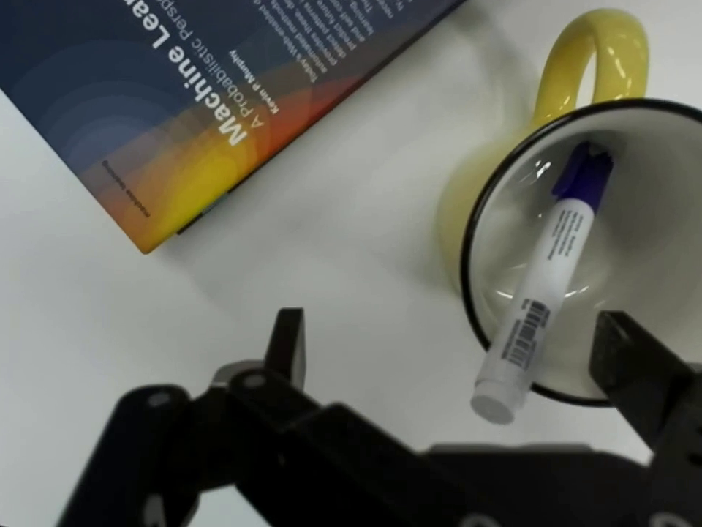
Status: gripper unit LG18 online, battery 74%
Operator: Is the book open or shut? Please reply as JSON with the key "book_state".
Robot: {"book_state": "shut"}
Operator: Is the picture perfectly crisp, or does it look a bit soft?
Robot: The picture looks a bit soft, with the small print hard to read.
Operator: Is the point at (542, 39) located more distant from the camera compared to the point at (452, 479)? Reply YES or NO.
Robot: YES.
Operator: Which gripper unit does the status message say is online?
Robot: LG18
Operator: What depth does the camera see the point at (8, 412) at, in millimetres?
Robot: 272
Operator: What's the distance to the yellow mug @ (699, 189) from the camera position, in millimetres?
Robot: 177
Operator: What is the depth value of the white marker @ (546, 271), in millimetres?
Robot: 175
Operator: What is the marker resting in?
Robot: The marker is resting in the yellow mug, with one end sticking out over the rim.
